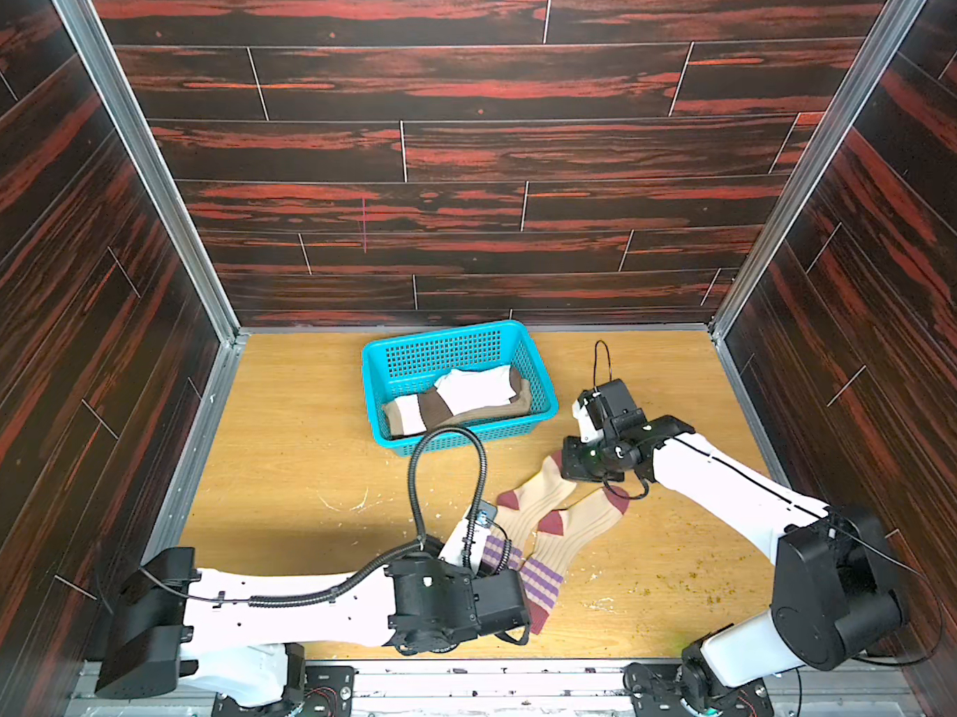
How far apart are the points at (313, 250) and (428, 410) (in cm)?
41.1
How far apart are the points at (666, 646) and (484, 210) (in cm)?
81.9
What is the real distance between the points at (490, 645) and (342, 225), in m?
0.803
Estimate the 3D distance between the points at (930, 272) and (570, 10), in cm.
62.1
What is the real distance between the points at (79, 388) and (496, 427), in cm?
68.0
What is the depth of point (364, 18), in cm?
74.4
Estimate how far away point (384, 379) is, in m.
1.108
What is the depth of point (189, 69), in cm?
80.0
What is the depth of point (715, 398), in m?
1.133
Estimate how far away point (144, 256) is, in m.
0.930
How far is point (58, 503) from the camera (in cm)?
73.3
